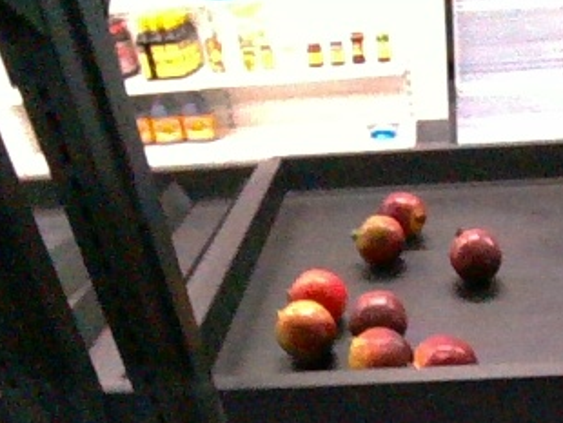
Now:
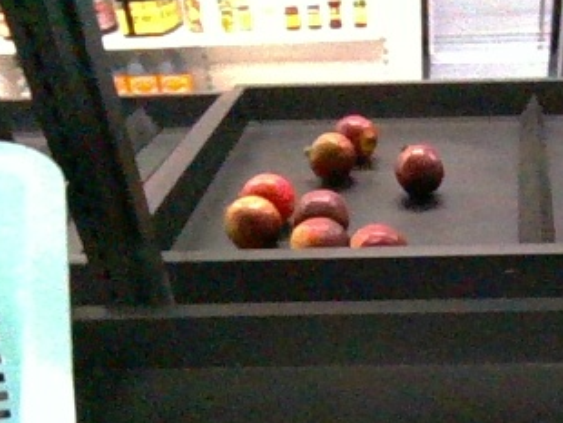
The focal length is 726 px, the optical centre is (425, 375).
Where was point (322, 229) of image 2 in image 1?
[382, 343]
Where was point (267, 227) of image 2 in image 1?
[321, 335]
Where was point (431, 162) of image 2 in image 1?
[488, 248]
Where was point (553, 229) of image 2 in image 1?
out of view
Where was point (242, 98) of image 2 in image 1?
[280, 171]
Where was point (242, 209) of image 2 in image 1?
[294, 317]
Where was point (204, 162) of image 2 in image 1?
[246, 250]
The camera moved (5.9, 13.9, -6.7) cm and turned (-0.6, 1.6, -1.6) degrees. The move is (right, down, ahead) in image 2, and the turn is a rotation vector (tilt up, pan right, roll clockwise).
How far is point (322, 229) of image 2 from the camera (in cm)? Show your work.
Match in image 1: (382, 343)
Lens distortion: small
With the camera's turn undone = (382, 343) rotated by (0.6, -1.6, 1.6) degrees = (363, 334)
Parallax in y = 334 - 229 = 105 px
Pixels from centre = 334 - 375 = -41 px
Depth = (focal length * move down - pixels from centre * move ahead) / parallax = (726 * 13.9 - (-41) * (-6.7)) / 105 = (10091.4 - 274.7) / 105 = 9816.7 / 105 = 93.5 cm
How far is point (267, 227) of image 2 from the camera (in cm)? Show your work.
Match in image 1: (321, 335)
Lens distortion: small
With the camera's turn undone = (321, 335) rotated by (0.6, -1.6, 1.6) degrees = (301, 324)
Parallax in y = 324 - 227 = 97 px
Pixels from centre = 324 - 375 = -51 px
Depth = (focal length * move down - pixels from centre * move ahead) / parallax = (726 * 13.9 - (-51) * (-6.7)) / 97 = (10091.4 - 341.7) / 97 = 9749.7 / 97 = 100.5 cm
